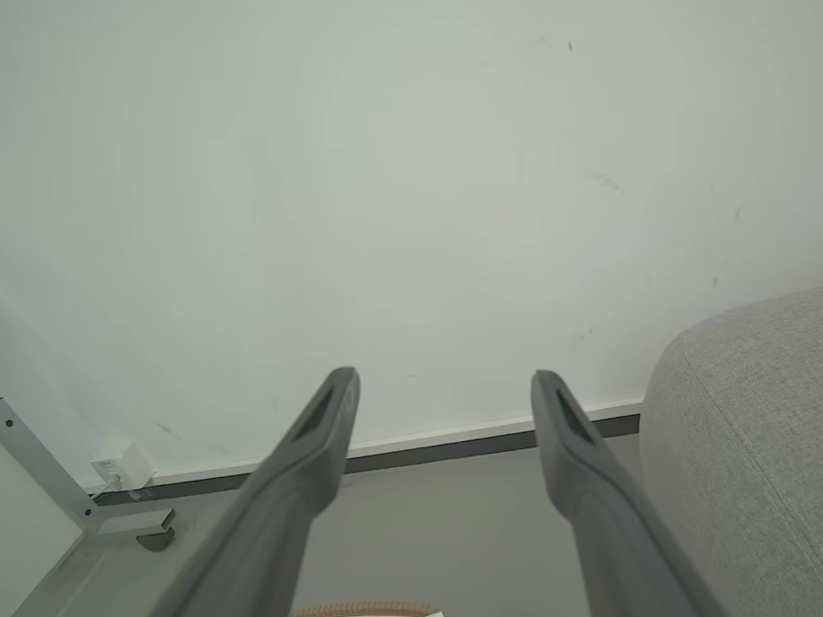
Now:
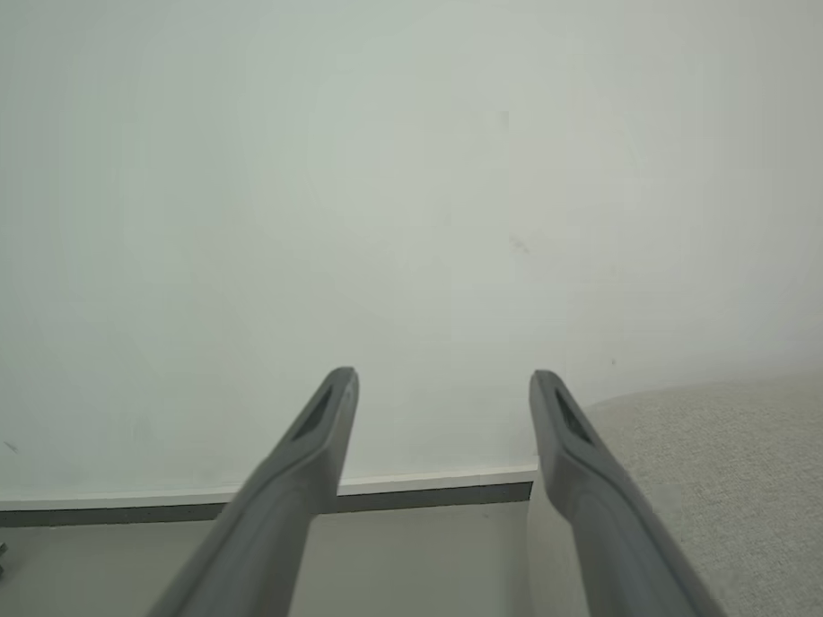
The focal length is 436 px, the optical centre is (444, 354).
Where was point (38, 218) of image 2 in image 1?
[157, 225]
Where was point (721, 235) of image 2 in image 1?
[819, 129]
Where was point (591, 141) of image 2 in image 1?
[665, 51]
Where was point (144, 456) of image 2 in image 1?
[274, 424]
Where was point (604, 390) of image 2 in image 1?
[701, 314]
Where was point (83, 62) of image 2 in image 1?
[173, 74]
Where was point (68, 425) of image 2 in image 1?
[208, 404]
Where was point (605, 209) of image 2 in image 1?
[687, 122]
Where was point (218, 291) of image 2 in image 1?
[318, 267]
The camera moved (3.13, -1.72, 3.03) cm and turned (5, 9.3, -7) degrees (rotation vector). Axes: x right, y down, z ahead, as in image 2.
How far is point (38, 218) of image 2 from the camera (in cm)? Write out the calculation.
In image 1: (157, 225)
Lens distortion: too large to triangulate
Depth by eye ≈ 57.8 cm
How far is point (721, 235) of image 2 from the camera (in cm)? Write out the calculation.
In image 1: (819, 129)
Lens distortion: too large to triangulate
Depth by eye ≈ 56.2 cm
